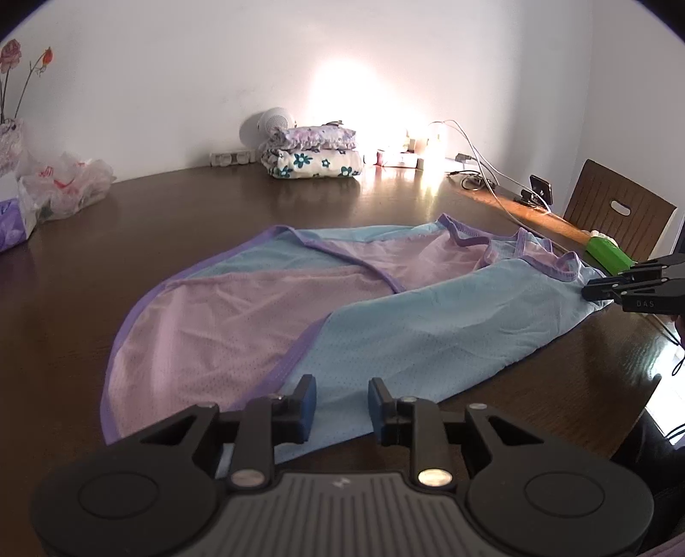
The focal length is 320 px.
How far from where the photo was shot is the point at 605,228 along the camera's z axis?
765mm

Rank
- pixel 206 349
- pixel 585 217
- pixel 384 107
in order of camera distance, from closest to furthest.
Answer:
1. pixel 206 349
2. pixel 384 107
3. pixel 585 217

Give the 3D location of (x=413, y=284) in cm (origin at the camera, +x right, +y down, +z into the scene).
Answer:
(5.9, -2.0, 26.5)

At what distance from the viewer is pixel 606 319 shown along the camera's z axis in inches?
10.39

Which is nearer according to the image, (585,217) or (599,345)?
(599,345)

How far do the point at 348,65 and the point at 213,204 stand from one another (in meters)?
0.53

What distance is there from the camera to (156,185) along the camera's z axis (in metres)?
0.51

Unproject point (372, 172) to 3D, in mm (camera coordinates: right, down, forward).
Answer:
(61, -292, 641)

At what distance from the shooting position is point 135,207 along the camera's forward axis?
1.326 ft

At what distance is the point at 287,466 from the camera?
0.13m

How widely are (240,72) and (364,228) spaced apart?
1.791 feet

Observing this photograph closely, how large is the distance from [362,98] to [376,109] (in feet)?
0.16

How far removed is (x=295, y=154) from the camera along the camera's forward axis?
50.1 cm

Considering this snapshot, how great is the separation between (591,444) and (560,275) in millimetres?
200

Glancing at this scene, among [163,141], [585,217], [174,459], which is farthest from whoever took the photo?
[585,217]

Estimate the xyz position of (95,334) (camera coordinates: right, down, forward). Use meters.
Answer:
(-0.187, 0.020, 0.184)

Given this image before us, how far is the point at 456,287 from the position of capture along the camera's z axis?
240mm

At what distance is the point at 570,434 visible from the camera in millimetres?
152

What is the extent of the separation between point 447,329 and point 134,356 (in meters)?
0.20

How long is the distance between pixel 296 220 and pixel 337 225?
0.162 feet

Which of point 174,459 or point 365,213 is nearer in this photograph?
point 174,459

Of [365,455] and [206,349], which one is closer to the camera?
[365,455]

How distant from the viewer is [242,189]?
1.550 ft
